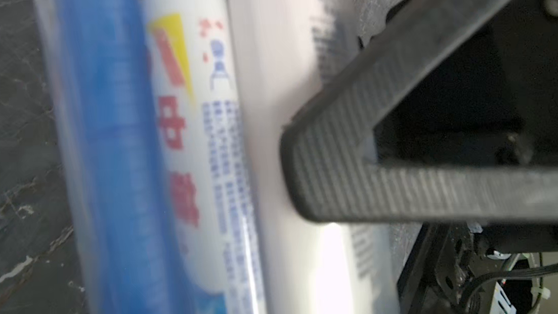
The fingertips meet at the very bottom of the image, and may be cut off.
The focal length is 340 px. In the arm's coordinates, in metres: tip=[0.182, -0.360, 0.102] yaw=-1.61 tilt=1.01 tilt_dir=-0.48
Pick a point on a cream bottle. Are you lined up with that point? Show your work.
Cream bottle: at (283, 67)
Going straight down, the gripper lands at: (165, 297)
Error right in the image ≈ -0.029 m, ignoring height (the point only appears right of the landing spot because of the viewpoint)
Error up in the image ≈ 0.043 m
Image right, in the arm's axes = (cos(yaw), sin(yaw)) = (cos(-1.61), sin(-1.61)) = (-0.039, -0.999)
Image up, in the arm's axes = (-sin(yaw), cos(yaw)) = (0.999, -0.039)
Move = error right × image right + error up × image up = -0.029 × (-0.039, -0.999) + 0.043 × (0.999, -0.039) = (0.044, 0.027) m
Target = tip + move = (0.182, -0.360) + (0.044, 0.027) = (0.226, -0.333) m
Length of the move = √(0.044² + 0.027²) = 0.052 m
Lined up (within 0.02 m)? 0.052 ≥ 0.02, so no
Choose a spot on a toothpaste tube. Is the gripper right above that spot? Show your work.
Toothpaste tube: at (196, 140)
Going straight down, the gripper lands at: (165, 297)
Error right in the image ≈ -0.040 m, ignoring height (the point only appears right of the landing spot because of the viewpoint)
Error up in the image ≈ 0.030 m
Image right, in the arm's axes = (cos(yaw), sin(yaw)) = (cos(-1.61), sin(-1.61)) = (-0.039, -0.999)
Image up, in the arm's axes = (-sin(yaw), cos(yaw)) = (0.999, -0.039)
Move = error right × image right + error up × image up = -0.040 × (-0.039, -0.999) + 0.030 × (0.999, -0.039) = (0.032, 0.039) m
Target = tip + move = (0.182, -0.360) + (0.032, 0.039) = (0.214, -0.321) m
Length of the move = √(0.032² + 0.039²) = 0.050 m
Lined up (within 0.02 m)? 0.050 ≥ 0.02, so no
